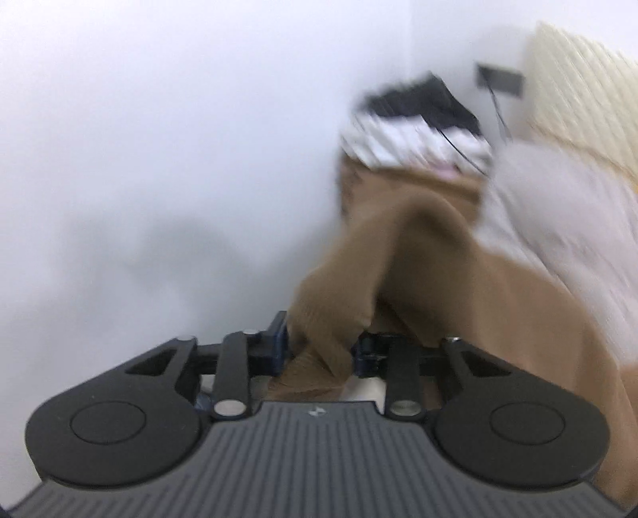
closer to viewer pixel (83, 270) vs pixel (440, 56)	pixel (83, 270)
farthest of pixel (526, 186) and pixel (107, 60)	pixel (526, 186)
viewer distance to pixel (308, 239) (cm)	86
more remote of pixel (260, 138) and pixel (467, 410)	pixel (260, 138)
